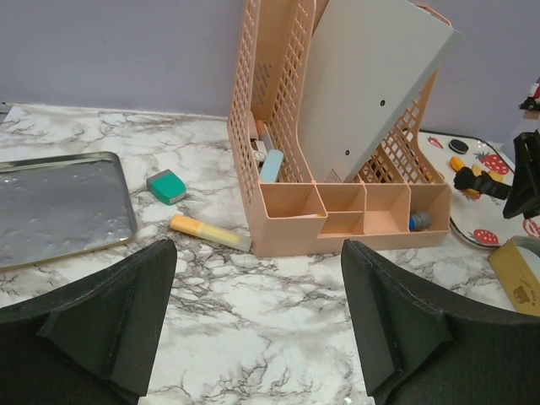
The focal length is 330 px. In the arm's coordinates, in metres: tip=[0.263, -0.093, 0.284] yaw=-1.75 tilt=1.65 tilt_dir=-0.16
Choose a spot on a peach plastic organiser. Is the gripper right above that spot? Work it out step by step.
Peach plastic organiser: pixel (343, 210)
Going straight down, the gripper lands: below the image
Offset right in the image ~ 0.171 m
Offset up in the image ~ 0.277 m
Image right, in the arm's axes = (cos(yaw), sin(yaw)) = (cos(-1.75), sin(-1.75)) = (-0.178, -0.984)
Image up, in the arm's axes = (-sin(yaw), cos(yaw)) = (0.984, -0.178)
Move = offset right * image right + offset up * image up = 0.171 * (-0.178, -0.984) + 0.277 * (0.984, -0.178) = (0.242, -0.218) m
Target = tip + move = (0.263, -0.093) + (0.242, -0.218) = (0.505, -0.311) m
Distance to move = sqrt(0.242**2 + (-0.218)**2) = 0.326 m
Lined up (within 0.02 m)? 0.326 >= 0.02, so no
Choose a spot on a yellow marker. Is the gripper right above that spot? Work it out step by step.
Yellow marker: pixel (182, 224)
Going straight down, the gripper lands: below the image
Offset right in the image ~ -0.071 m
Offset up in the image ~ 0.217 m
Image right, in the arm's axes = (cos(yaw), sin(yaw)) = (cos(-1.75), sin(-1.75)) = (-0.178, -0.984)
Image up, in the arm's axes = (-sin(yaw), cos(yaw)) = (0.984, -0.178)
Move = offset right * image right + offset up * image up = -0.071 * (-0.178, -0.984) + 0.217 * (0.984, -0.178) = (0.226, 0.031) m
Target = tip + move = (0.263, -0.093) + (0.226, 0.031) = (0.489, -0.062) m
Distance to move = sqrt(0.226**2 + 0.031**2) = 0.228 m
Lined up (within 0.02 m)? 0.228 >= 0.02, so no
